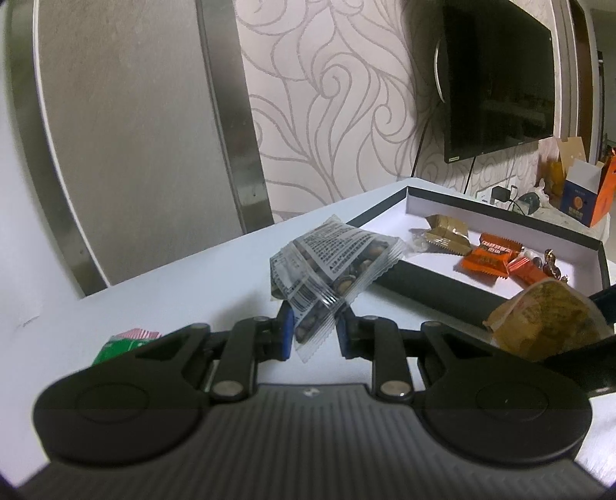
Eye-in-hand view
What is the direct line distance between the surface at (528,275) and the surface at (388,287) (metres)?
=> 0.155 metres
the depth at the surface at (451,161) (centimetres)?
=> 62.6 centimetres
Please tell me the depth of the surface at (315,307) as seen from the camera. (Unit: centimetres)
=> 13.0 centimetres
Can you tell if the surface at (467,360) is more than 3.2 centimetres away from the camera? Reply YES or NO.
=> YES
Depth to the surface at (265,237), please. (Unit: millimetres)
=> 403 millimetres
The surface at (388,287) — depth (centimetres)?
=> 27.4 centimetres
